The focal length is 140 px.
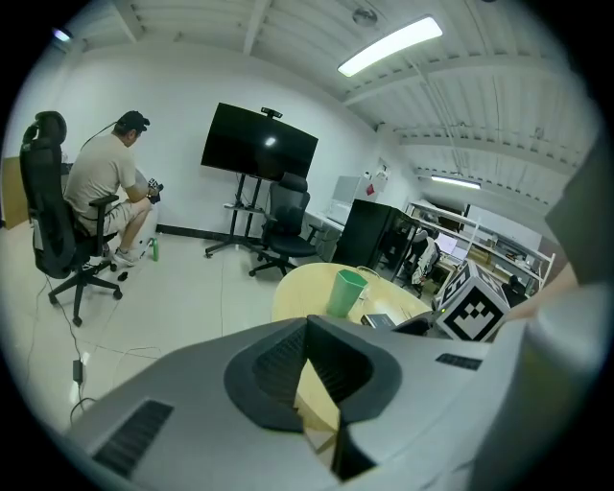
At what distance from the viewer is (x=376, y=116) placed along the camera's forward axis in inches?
131.30

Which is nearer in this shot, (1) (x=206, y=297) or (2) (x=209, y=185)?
(1) (x=206, y=297)

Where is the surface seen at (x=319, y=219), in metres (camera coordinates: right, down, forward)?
(0.159, -0.382, 2.235)

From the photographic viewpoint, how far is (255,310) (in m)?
1.583

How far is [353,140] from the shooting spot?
3546mm

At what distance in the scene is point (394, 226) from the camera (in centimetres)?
117.7

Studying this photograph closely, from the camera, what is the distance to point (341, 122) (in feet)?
10.436

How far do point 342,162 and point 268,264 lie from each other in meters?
3.314

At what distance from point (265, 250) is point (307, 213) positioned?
3.789ft

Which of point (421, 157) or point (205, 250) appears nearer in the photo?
point (205, 250)

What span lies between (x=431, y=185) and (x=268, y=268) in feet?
26.773

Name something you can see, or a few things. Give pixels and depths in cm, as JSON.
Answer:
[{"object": "wheeled stand", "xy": [237, 207], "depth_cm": 205.4}, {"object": "empty black office chair", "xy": [286, 224], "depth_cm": 241.6}]

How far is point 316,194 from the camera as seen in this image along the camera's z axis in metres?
3.621

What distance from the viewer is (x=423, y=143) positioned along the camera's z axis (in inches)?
129.45

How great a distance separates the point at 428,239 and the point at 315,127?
3.946 m

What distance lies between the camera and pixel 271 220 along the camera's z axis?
1.667 m

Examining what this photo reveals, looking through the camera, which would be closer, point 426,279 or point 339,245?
point 339,245

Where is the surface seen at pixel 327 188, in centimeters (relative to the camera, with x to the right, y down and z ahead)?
(47.6, -147.4, 372.2)
